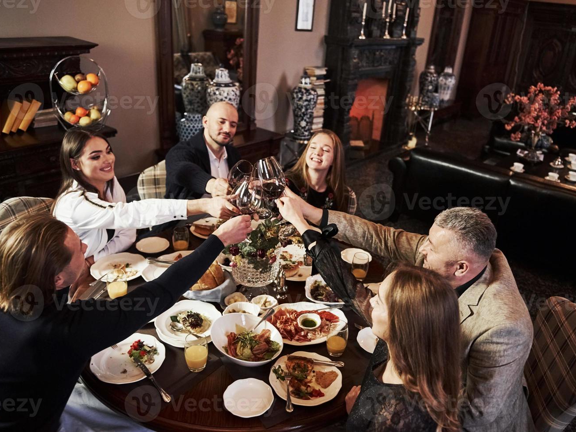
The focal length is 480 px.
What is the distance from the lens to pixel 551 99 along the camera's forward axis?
4860 mm

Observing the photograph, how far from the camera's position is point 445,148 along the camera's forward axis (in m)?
7.00

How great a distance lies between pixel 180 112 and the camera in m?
4.23

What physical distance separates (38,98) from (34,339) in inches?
97.5

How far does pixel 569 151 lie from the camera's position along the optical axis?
5241 millimetres

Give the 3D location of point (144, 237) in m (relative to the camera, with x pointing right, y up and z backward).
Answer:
(-0.69, -0.11, -2.32)

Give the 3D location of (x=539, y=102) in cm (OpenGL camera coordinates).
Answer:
(256, 116, -487)

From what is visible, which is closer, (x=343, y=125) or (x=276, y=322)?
(x=276, y=322)

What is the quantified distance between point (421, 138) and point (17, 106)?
5771 mm

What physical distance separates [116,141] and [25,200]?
1.91 metres

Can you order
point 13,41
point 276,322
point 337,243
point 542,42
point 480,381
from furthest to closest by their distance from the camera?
1. point 542,42
2. point 13,41
3. point 337,243
4. point 276,322
5. point 480,381

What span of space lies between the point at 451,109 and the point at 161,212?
7.51m

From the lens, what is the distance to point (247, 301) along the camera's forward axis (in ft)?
6.12

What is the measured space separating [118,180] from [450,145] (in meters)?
5.10

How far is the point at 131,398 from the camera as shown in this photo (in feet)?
4.61

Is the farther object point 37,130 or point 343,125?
point 343,125

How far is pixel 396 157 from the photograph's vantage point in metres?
4.39

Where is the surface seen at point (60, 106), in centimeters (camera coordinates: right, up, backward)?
(-152, 73, -322)

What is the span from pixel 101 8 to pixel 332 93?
288cm

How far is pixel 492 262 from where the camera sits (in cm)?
170

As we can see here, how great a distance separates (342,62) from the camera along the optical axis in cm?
547

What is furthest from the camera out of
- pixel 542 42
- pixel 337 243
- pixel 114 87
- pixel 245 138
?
pixel 542 42

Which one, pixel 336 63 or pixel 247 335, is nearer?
pixel 247 335
